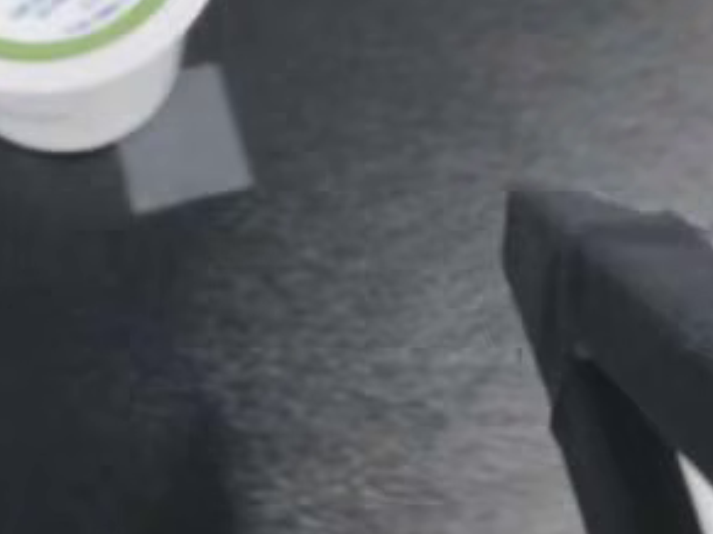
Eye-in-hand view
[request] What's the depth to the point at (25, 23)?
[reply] 19.0 centimetres
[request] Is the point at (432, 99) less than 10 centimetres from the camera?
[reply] no
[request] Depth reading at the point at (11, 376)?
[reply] 22.4 centimetres
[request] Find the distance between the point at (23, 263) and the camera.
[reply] 22.9 centimetres
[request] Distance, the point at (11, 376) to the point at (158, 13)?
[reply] 6.2 centimetres
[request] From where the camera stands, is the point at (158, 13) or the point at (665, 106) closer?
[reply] the point at (158, 13)
